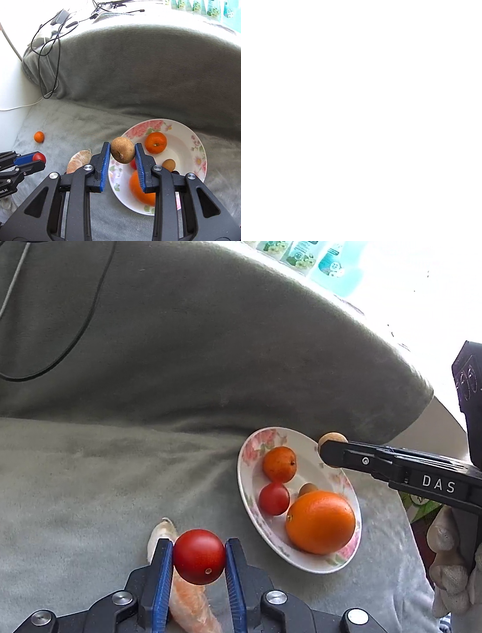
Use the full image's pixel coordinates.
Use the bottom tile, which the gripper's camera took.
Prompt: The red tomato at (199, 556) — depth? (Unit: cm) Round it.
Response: 10 centimeters.

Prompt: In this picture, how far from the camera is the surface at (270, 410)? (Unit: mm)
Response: Estimated at 350 millimeters.

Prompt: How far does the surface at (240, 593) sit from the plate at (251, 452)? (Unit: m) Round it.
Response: Estimated: 0.22 meters.

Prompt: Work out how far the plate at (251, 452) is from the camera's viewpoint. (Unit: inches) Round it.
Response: Roughly 11 inches from the viewpoint.

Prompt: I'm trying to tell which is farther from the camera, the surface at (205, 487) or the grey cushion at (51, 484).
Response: It's the surface at (205, 487).

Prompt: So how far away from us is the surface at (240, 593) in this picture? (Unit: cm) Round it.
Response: Depth: 8 centimeters.

